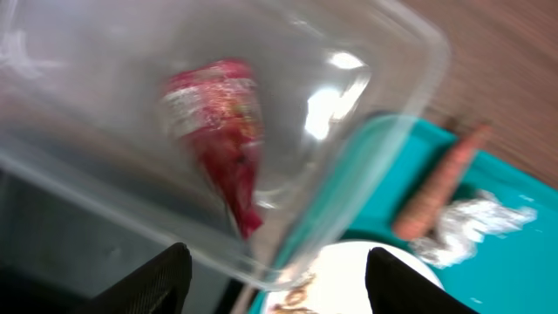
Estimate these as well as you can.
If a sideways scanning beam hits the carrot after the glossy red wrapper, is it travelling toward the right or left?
Right
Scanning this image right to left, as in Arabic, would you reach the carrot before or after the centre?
Before
